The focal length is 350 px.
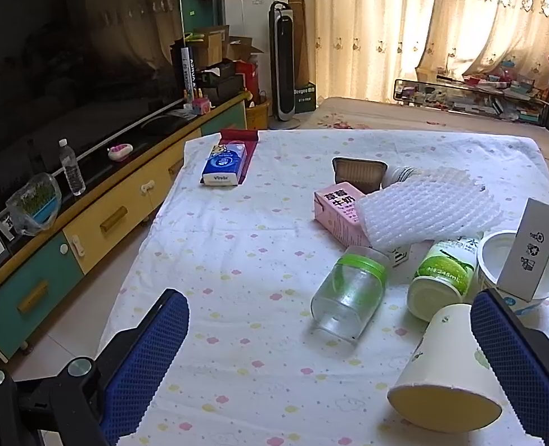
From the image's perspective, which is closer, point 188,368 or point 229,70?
point 188,368

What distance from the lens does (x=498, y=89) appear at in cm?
208.8

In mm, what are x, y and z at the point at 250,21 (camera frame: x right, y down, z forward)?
(-231, -1509, 2308)

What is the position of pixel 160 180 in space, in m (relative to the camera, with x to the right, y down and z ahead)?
(-0.569, -0.202, 1.640)

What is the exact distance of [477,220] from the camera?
0.983 ft

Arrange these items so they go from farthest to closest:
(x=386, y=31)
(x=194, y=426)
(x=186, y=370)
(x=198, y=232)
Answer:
(x=386, y=31), (x=198, y=232), (x=186, y=370), (x=194, y=426)

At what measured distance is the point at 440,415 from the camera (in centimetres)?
19.4

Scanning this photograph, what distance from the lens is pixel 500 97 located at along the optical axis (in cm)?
209.6

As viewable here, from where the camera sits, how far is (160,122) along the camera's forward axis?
1.770 meters

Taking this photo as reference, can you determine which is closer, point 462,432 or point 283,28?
point 462,432

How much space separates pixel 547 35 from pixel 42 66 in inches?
134.06

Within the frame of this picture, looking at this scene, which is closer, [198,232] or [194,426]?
[194,426]

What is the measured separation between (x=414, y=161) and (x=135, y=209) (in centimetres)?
133.2

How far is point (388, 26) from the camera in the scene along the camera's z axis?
7.871ft

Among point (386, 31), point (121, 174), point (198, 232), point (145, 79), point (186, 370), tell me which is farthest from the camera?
point (386, 31)

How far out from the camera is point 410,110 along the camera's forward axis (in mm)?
2297

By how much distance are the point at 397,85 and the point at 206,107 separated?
5.193ft

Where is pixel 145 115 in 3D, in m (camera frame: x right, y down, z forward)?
(-0.752, -0.592, 1.816)

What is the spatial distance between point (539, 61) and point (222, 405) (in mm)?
3176

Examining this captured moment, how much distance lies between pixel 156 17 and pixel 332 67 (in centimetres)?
164.5

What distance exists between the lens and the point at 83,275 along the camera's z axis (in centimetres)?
128.7

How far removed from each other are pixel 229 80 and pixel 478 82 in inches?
73.73

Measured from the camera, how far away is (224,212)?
1.508 ft
